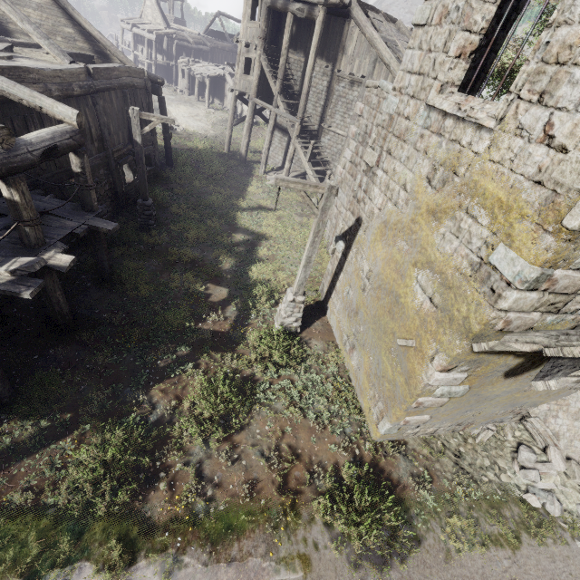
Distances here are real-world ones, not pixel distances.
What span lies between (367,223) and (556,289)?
15.7 feet

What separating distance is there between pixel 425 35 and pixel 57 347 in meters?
12.0

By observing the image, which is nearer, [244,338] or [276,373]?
[276,373]

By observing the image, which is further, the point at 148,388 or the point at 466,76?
the point at 148,388

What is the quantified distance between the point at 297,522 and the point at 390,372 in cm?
365

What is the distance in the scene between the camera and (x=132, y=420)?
7.07m

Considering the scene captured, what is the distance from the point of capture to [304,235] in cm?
1566

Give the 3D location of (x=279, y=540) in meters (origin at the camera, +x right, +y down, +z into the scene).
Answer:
(-0.20, 4.82, 5.58)

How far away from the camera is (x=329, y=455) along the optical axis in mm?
6973

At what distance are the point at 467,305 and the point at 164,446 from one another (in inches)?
279

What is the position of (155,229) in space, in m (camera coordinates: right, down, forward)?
(-6.27, -2.81, 13.52)

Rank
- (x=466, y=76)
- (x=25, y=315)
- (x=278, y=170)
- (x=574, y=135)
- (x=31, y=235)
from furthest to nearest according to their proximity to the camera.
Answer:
(x=278, y=170), (x=25, y=315), (x=31, y=235), (x=466, y=76), (x=574, y=135)

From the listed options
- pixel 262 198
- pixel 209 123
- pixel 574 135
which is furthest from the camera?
pixel 209 123

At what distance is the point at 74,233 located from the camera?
7969 mm

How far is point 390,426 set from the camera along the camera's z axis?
6.83 m

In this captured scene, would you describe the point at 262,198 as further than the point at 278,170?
No

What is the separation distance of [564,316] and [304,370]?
6.04 meters

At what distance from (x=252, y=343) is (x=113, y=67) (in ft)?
42.5

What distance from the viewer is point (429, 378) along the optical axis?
5652 millimetres

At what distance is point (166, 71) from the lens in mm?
37531

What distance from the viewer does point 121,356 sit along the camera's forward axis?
835cm

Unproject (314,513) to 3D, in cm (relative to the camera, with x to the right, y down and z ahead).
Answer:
(49, 459, 596)

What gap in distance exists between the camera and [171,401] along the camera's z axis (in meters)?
7.68
